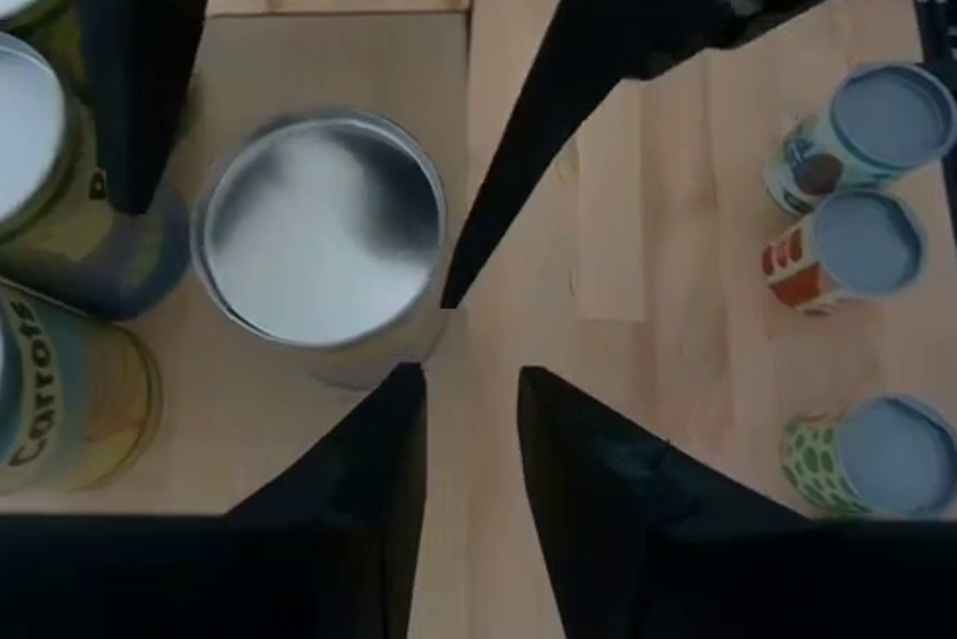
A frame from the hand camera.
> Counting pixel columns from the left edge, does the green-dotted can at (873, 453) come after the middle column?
yes
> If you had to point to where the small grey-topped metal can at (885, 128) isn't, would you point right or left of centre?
left
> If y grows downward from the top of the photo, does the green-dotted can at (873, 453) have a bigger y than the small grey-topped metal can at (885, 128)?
yes
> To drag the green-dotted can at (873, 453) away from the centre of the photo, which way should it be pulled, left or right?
right
